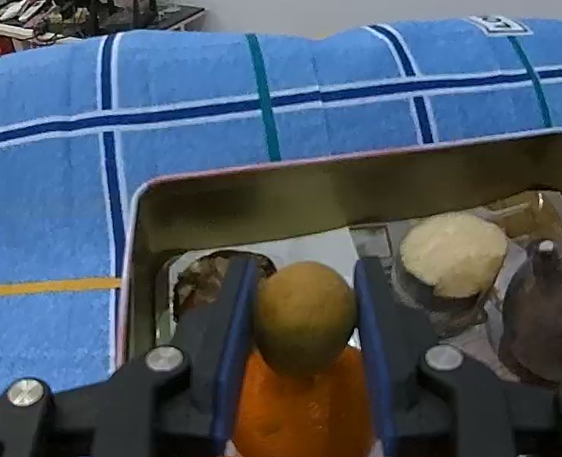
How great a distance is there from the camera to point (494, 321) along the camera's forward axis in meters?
0.17

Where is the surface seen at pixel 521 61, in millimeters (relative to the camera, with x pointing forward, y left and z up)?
(228, -139, 92)

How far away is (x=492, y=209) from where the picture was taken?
21.3 centimetres

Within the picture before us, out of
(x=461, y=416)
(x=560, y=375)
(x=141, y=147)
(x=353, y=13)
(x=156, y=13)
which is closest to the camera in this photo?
(x=461, y=416)

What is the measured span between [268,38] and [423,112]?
3.51 inches

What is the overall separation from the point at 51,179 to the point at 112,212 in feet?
0.12

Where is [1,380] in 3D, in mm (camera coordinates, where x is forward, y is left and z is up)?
(157, 113, -66)

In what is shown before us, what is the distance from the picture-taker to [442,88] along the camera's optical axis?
221mm

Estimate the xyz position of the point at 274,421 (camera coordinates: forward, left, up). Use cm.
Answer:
(11.7, 0.2, -5.2)

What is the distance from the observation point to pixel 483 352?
16.3cm

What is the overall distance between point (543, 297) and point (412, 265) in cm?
4.6

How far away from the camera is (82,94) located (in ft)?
0.70

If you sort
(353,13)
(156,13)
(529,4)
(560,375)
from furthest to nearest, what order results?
(156,13) → (353,13) → (529,4) → (560,375)

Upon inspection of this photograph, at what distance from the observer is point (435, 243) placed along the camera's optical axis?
0.15 metres

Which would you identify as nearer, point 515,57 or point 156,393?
point 156,393

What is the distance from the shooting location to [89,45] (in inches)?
8.75

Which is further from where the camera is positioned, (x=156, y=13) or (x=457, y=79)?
(x=156, y=13)

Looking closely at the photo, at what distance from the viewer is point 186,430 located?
2.87 inches

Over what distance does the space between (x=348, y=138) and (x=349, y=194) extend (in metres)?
0.04

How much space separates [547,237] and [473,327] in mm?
67

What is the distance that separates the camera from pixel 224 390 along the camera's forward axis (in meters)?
0.08

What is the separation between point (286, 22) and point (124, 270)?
1.30 metres

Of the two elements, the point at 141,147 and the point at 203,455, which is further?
the point at 141,147
